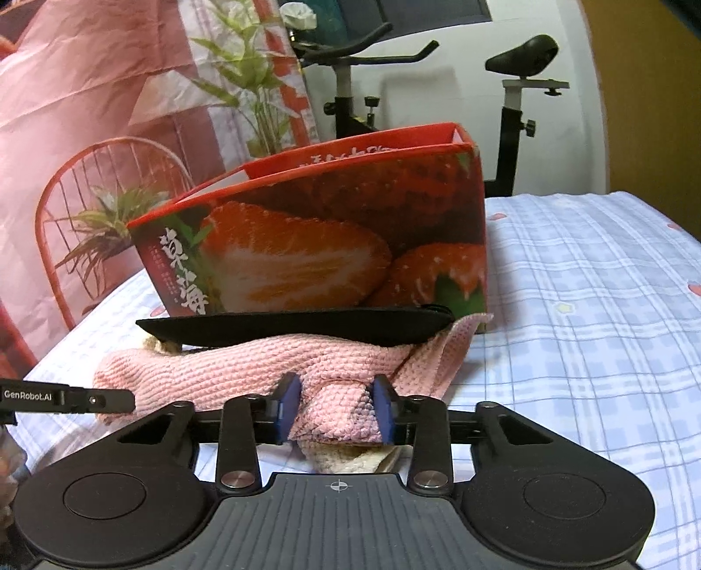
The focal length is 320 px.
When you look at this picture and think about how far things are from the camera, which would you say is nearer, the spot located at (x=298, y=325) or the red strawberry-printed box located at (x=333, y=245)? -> the spot located at (x=298, y=325)
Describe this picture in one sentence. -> A black gripper is at a pink textured cloth in front of a red box with strawberry pictures, on a blue and white checked surface with an exercise bike behind.
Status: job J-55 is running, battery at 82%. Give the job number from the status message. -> Job J-55
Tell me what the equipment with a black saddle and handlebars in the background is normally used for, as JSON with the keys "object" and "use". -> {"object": "exercise bike", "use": "indoor pedalling for fitness"}
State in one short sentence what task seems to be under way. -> A gripper seems to be handling a pink textured cloth.
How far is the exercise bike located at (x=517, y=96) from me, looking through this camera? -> about 68.3 cm
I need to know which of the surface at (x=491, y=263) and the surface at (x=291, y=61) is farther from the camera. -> the surface at (x=291, y=61)
